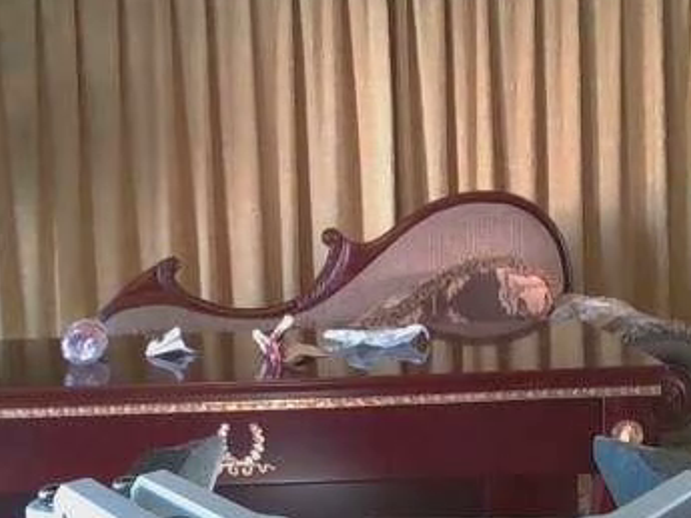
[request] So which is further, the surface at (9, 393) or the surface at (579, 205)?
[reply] The surface at (579, 205) is deeper.
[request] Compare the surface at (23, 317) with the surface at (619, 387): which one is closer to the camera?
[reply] It's the surface at (619, 387).
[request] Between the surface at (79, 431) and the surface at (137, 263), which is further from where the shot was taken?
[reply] It would be the surface at (137, 263).
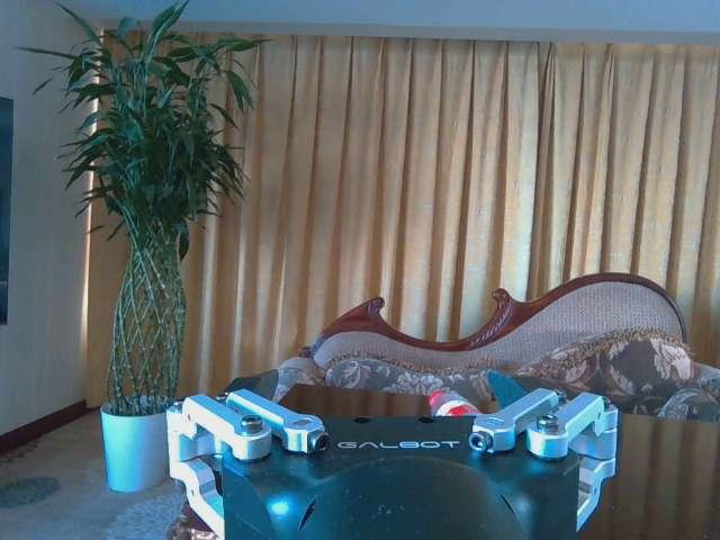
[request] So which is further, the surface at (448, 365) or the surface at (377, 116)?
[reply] The surface at (377, 116) is deeper.
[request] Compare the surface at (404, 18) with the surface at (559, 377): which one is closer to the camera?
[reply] It's the surface at (559, 377).
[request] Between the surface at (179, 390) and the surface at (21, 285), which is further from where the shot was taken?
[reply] It would be the surface at (179, 390).
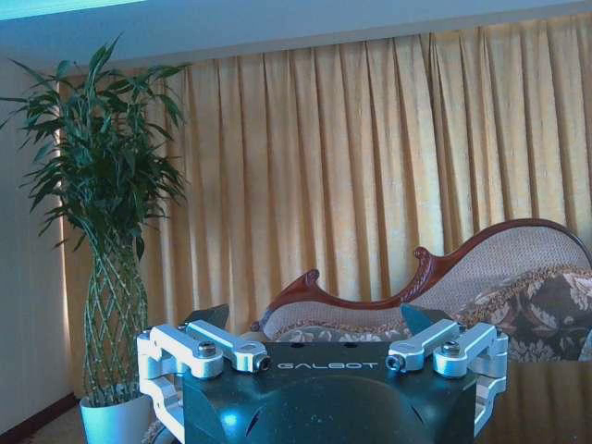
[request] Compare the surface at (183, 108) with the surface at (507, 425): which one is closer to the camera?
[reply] It's the surface at (507, 425).
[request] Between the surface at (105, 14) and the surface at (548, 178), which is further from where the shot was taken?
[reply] It would be the surface at (548, 178).
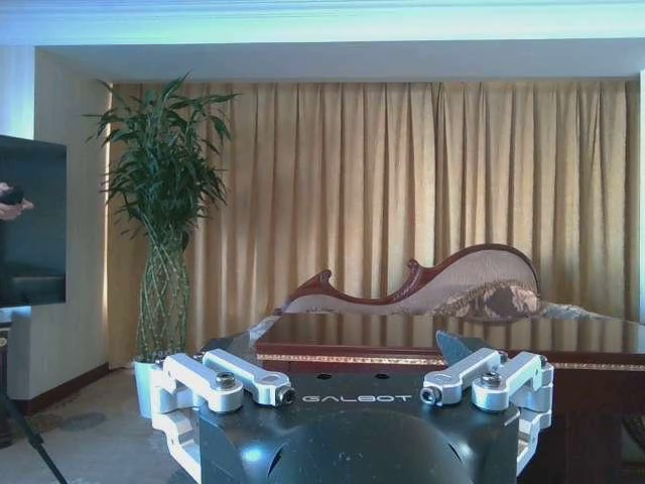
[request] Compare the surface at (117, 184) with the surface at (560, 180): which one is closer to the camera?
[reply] It's the surface at (117, 184).
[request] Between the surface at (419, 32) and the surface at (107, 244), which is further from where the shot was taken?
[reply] It would be the surface at (107, 244).
